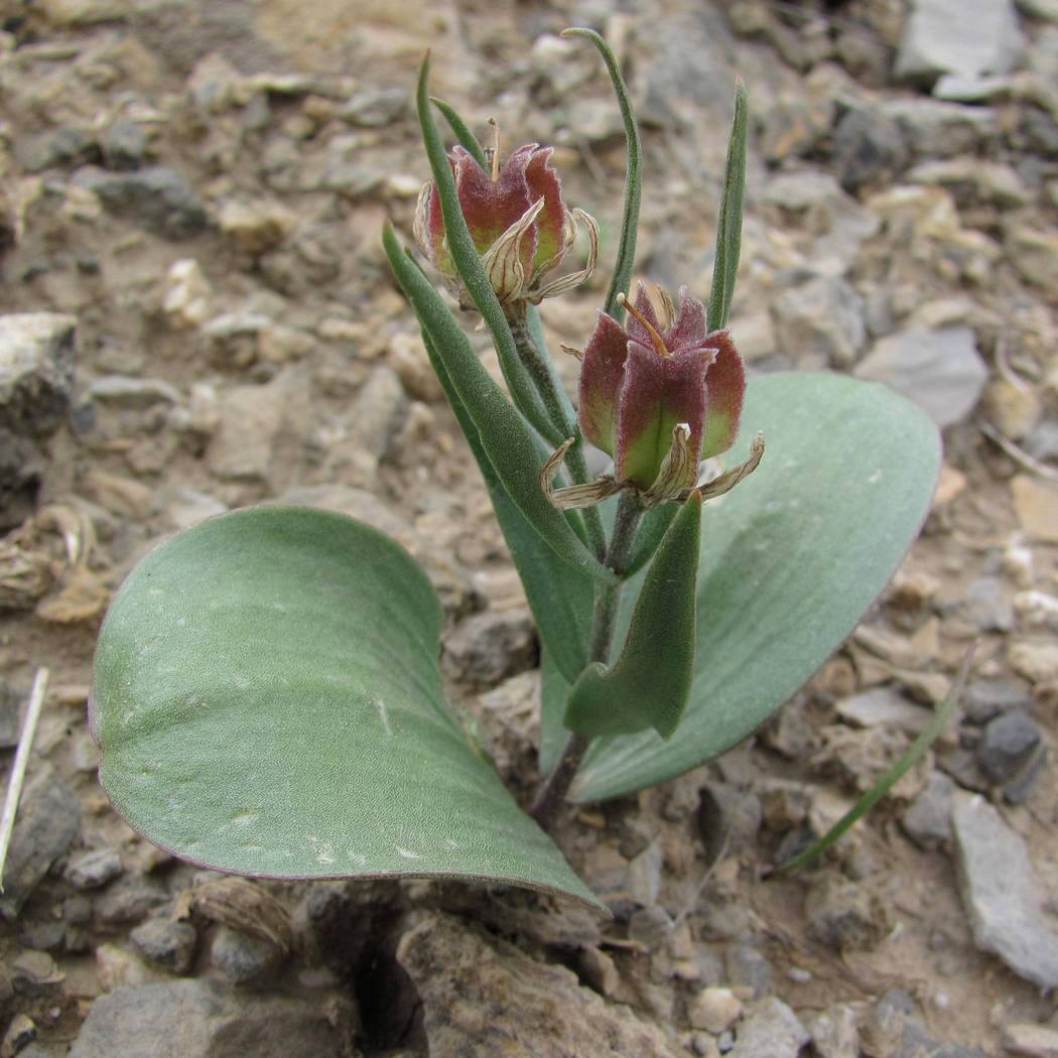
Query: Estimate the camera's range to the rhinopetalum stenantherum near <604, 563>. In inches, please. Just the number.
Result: 7.0
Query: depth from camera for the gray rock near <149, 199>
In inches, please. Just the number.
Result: 11.3
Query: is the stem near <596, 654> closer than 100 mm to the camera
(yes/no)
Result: No
